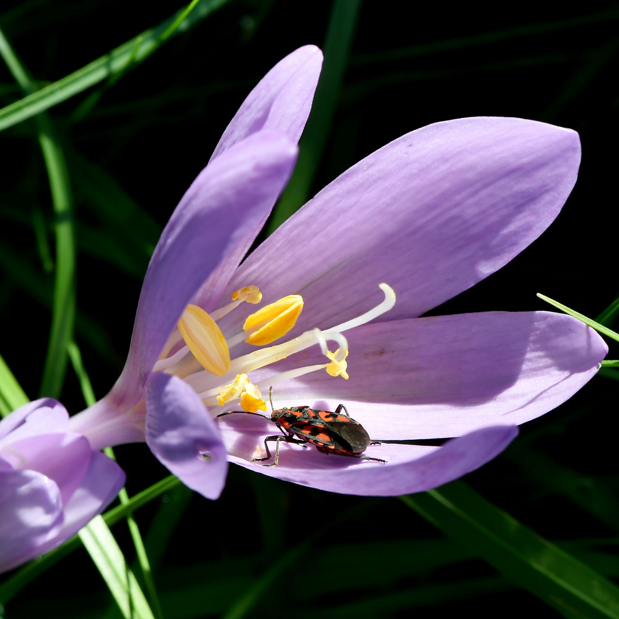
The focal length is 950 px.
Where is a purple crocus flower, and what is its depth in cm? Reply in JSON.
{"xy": [343, 304], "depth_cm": 15.9}
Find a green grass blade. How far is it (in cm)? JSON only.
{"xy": [62, 263], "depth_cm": 18.2}
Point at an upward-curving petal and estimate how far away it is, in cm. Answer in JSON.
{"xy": [449, 372], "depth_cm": 15.4}
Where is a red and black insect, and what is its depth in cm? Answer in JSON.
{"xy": [316, 430], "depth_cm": 14.7}
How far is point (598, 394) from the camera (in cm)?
20.7
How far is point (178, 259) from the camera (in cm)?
12.9
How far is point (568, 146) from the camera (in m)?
0.145
